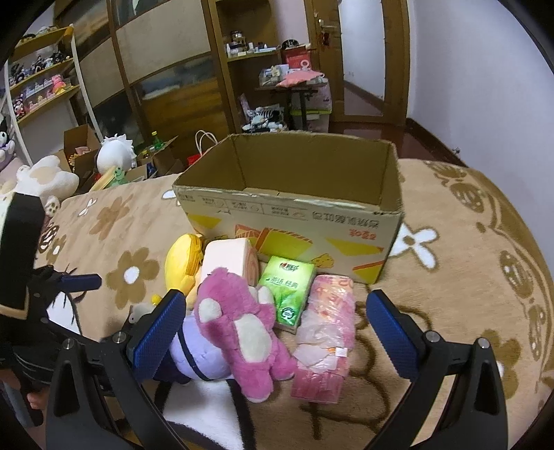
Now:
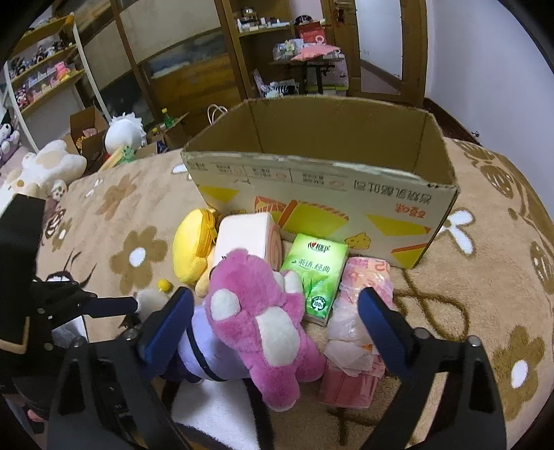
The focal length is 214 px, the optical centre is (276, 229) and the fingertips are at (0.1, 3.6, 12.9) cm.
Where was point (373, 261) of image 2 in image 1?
[337, 278]
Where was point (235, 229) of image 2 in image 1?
[219, 251]
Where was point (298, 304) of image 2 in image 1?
[269, 313]
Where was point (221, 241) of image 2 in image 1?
[207, 261]
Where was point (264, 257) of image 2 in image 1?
[242, 275]
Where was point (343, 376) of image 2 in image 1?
[311, 374]
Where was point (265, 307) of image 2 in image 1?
[242, 313]
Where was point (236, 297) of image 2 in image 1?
[218, 305]
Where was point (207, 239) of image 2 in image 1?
[195, 260]
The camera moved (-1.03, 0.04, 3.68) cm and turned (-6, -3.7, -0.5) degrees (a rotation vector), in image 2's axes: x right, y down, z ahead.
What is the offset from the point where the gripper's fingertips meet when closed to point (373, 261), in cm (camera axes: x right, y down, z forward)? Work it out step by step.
Same point in image 1: (337, 278)
Lens distortion: too large to triangulate
Depth ≈ 18.1 cm
Right of the camera ≈ 9.0 cm
Down from the camera ≈ 3.0 cm
From the fingertips = (right, down, depth) − fingertips = (9.0, 3.0, 18.1) − (0.1, 3.6, 12.9) = (8.9, -0.6, 5.2) cm
Between the fingers? no
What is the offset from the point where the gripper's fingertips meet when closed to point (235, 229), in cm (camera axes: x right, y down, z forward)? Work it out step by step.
Same point in image 1: (219, 251)
Lens distortion: small
Corrected for the turn = (219, 251) rotated by (6, 3.7, 0.5) degrees = (234, 228)
Parallax in x = 234 − 235 = -1 px, too small to triangulate
Depth ≈ 19.3 cm
Right of the camera = (x − centre x) × depth ÷ focal length = (235 − 276) × 19.3 ÷ 214 = -3.7 cm
Down from the camera = (y − centre y) × depth ÷ focal length = (229 − 229) × 19.3 ÷ 214 = 0.0 cm
From the fingertips = (right, down, depth) − fingertips = (-3.7, 0.0, 19.3) − (0.1, 3.6, 12.9) = (-3.8, -3.6, 6.4) cm
Between the fingers? no
